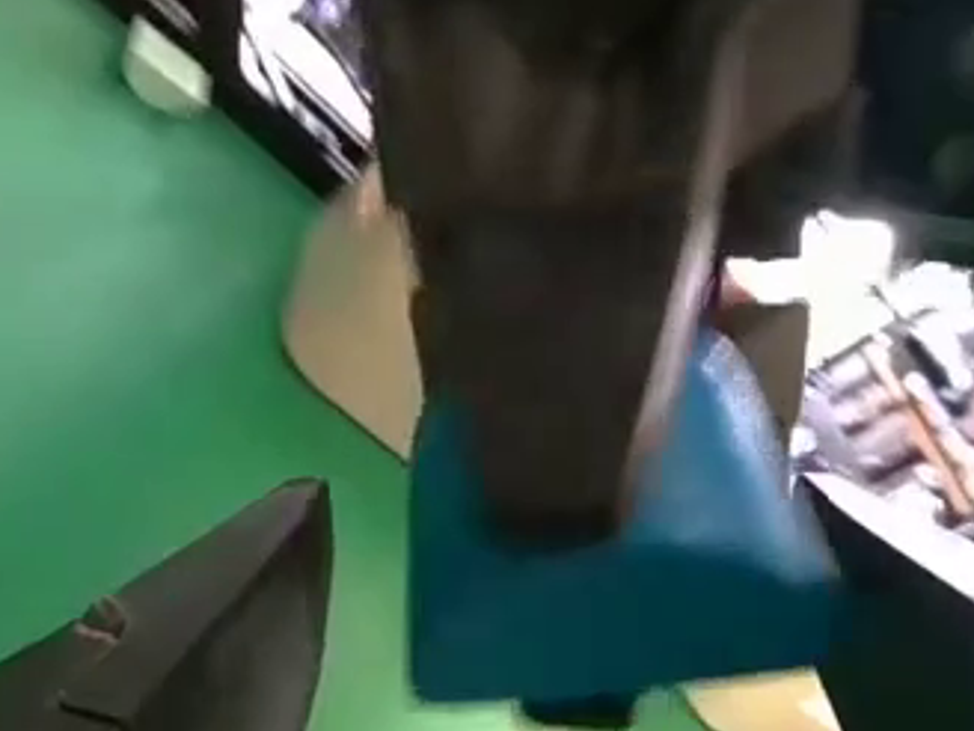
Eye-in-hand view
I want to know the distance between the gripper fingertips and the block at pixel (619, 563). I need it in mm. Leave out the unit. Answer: 20
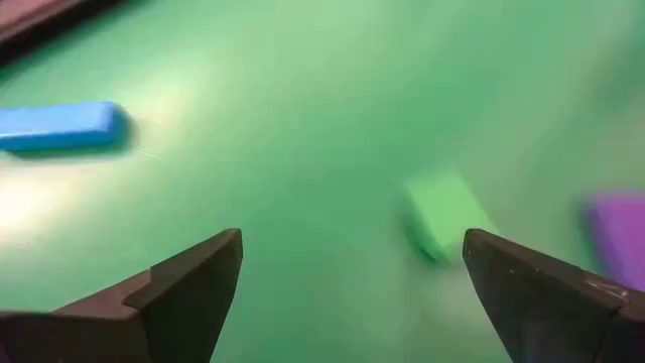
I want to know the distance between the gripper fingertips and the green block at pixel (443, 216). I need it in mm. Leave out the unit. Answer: 57
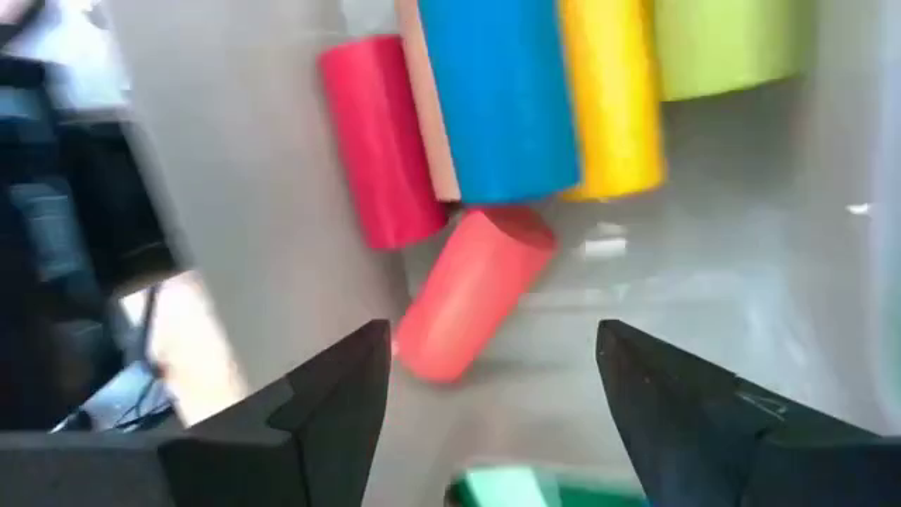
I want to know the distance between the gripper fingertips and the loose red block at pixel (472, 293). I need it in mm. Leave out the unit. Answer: 30
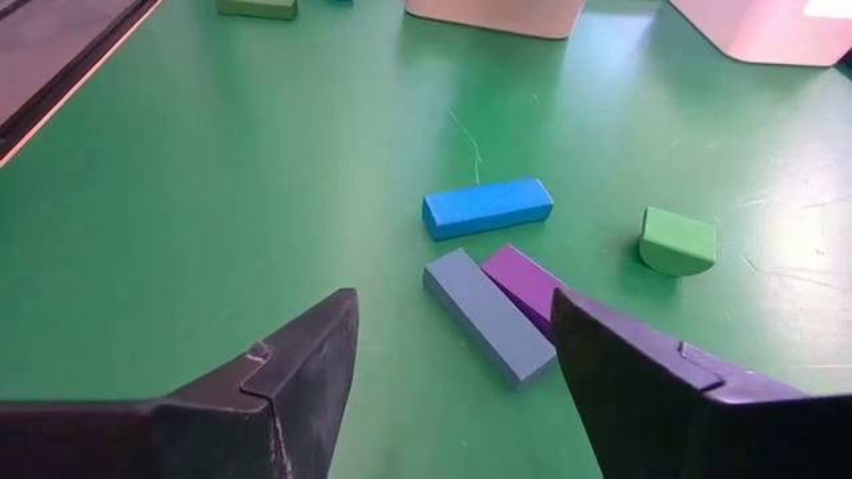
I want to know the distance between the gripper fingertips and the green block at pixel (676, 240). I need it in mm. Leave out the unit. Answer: 182
